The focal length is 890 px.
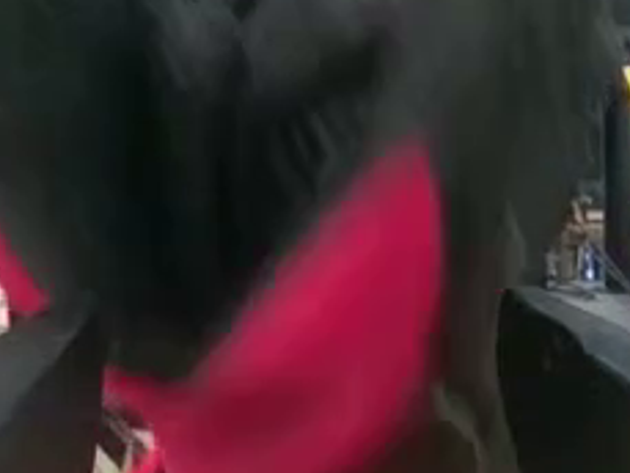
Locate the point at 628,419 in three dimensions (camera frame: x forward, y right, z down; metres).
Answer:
(0.083, 0.027, 0.016)

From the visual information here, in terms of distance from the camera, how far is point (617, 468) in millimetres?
85

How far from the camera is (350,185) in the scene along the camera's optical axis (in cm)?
10.3

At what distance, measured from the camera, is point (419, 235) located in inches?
4.01

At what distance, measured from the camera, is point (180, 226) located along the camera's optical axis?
108 millimetres

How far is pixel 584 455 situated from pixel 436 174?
3.3cm

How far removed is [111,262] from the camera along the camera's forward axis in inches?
4.22

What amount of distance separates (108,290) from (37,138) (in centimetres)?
2.0

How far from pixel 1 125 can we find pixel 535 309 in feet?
0.212

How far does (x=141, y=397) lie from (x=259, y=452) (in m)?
0.016

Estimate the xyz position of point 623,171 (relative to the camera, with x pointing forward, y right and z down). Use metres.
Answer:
(1.443, 0.478, -0.104)

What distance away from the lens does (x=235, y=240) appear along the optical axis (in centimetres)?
10.9

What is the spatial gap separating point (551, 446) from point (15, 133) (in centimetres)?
6.9

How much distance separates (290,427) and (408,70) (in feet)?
0.142

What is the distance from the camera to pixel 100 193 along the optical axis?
10.5cm

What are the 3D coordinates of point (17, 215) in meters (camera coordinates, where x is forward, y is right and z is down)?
(0.104, -0.036, -0.002)

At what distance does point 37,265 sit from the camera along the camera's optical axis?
106 millimetres

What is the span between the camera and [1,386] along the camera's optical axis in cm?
7.4
